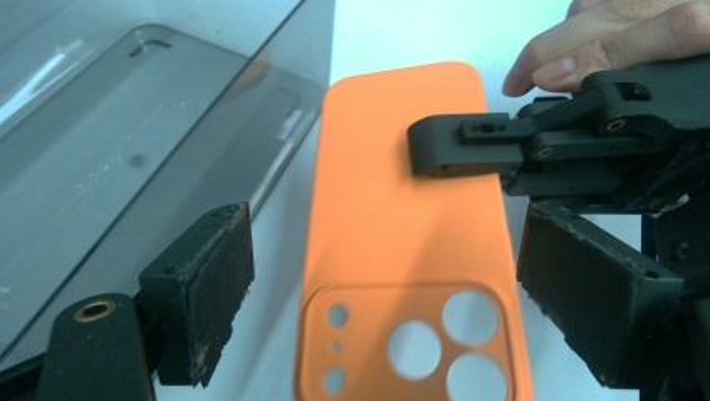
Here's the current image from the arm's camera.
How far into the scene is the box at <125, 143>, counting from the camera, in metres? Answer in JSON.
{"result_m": 0.227}
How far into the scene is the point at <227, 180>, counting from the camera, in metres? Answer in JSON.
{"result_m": 0.220}
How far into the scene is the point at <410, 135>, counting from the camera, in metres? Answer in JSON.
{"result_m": 0.143}
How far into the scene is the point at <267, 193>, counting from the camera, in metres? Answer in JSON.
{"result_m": 0.220}
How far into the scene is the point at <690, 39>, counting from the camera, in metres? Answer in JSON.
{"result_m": 0.123}
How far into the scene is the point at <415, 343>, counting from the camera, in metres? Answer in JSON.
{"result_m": 0.188}
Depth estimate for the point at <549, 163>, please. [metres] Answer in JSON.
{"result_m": 0.153}
